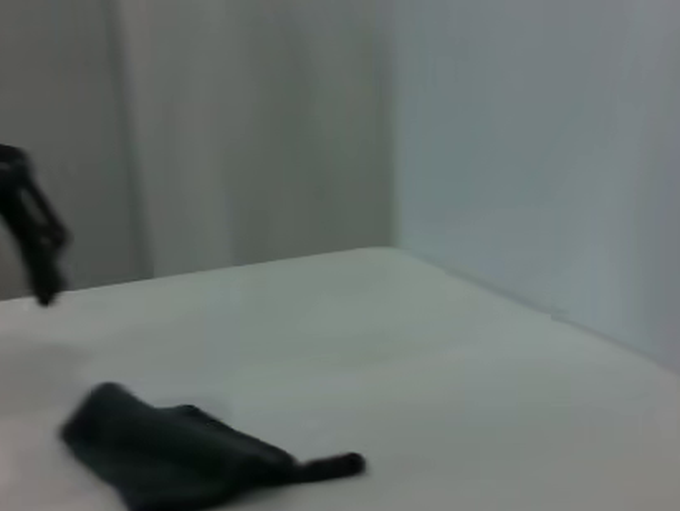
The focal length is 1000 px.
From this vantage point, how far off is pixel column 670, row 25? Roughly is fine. Approximately 0.64 m.
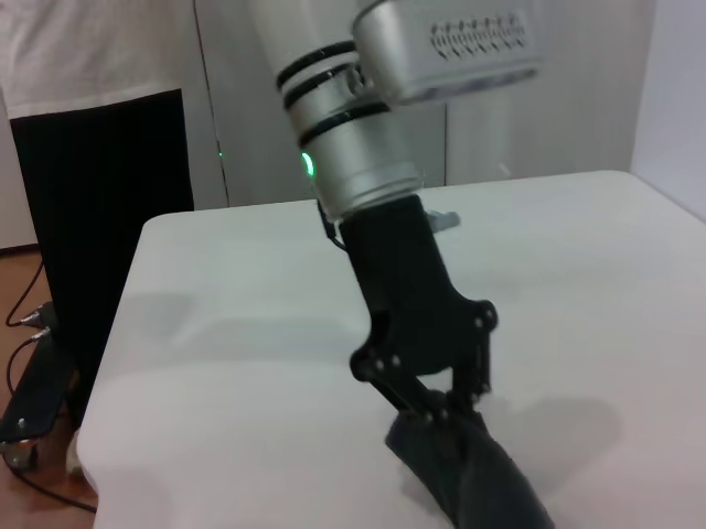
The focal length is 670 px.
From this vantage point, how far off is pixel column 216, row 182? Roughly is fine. Approximately 2.06 m.
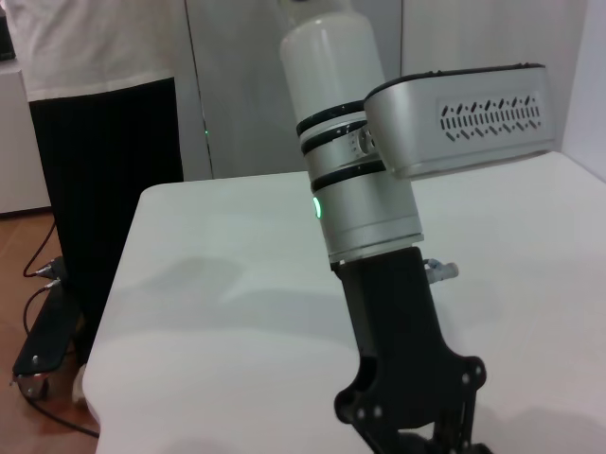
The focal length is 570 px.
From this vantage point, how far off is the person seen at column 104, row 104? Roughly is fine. Approximately 1.13 m.
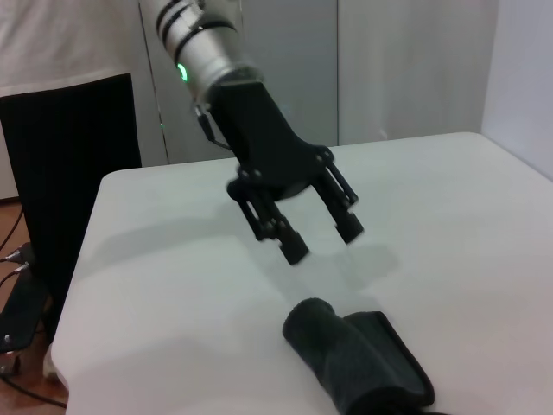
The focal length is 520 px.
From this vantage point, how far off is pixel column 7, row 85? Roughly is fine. Approximately 1.04 m.
